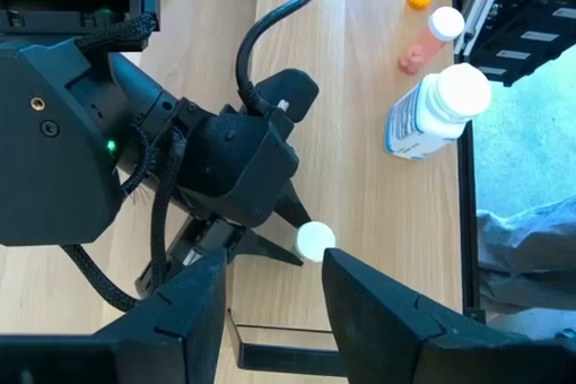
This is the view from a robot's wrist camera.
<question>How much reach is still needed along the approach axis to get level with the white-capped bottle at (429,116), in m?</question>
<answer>0.187 meters</answer>
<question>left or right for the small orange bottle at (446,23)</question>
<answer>Right</answer>
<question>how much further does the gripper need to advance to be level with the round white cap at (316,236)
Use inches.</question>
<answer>5.5 inches</answer>
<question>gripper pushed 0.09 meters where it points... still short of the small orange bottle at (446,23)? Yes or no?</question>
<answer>Yes</answer>
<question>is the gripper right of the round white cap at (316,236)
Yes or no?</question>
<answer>No</answer>
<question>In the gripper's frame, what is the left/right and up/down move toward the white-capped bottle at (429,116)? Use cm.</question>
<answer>13.4 centimeters right and 2.5 centimeters up</answer>
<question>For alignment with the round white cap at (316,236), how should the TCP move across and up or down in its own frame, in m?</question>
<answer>0.044 meters right and 0.053 meters down</answer>
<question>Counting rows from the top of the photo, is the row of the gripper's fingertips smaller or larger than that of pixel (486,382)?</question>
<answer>Smaller</answer>
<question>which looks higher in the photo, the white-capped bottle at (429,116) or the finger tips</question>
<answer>The white-capped bottle at (429,116)</answer>
